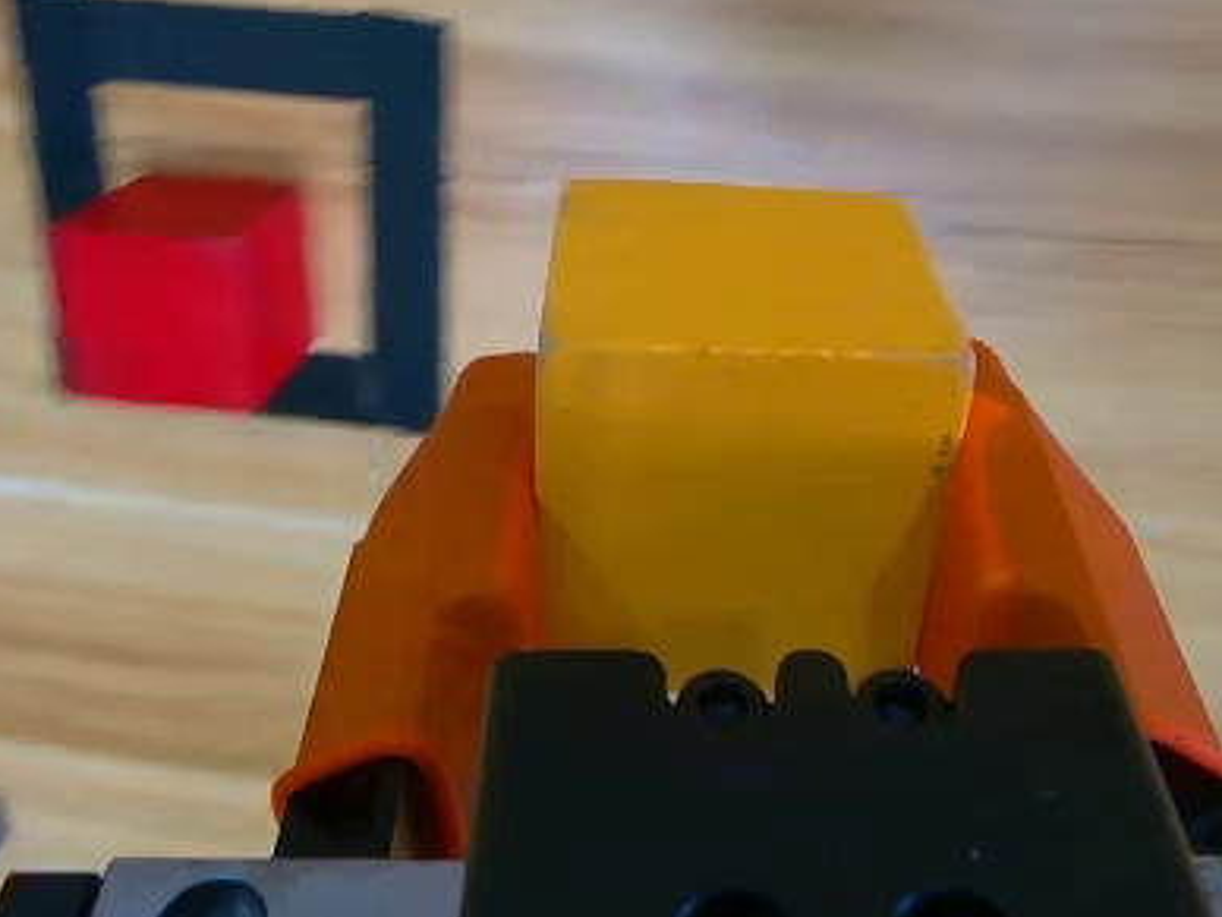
The width of the red cube located at (184, 300) is 5 cm.
The red cube located at (184, 300) is at a depth of 26 cm.
From where the picture was taken, the yellow cube located at (751, 348) is about 11 cm away.
